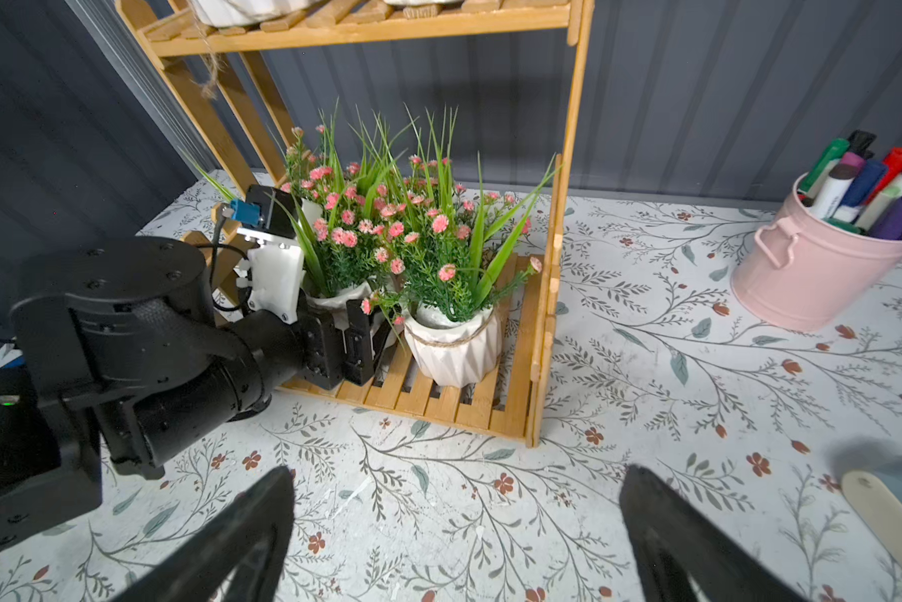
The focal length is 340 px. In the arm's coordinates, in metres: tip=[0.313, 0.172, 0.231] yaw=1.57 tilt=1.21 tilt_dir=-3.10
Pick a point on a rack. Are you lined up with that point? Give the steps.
Rack: at (335, 21)
Spot straight below the gripper: (500, 578)
Offset right in the image ~ -0.073 m
Offset up in the image ~ 0.218 m
Image right, in the arm's axes = (cos(yaw), sin(yaw)) = (cos(1.57), sin(1.57)) = (0.001, 1.000)
Image up, in the arm's axes = (-sin(yaw), cos(yaw)) = (-1.000, 0.001)
Move = offset right * image right + offset up * image up = -0.073 * (0.001, 1.000) + 0.218 * (-1.000, 0.001) = (-0.218, -0.073) m
Target = tip + move = (0.313, 0.172) + (-0.218, -0.073) = (0.095, 0.099) m
Length of the move = sqrt((-0.218)**2 + (-0.073)**2) = 0.230 m
Lined up (within 0.02 m)? 0.230 >= 0.02, so no
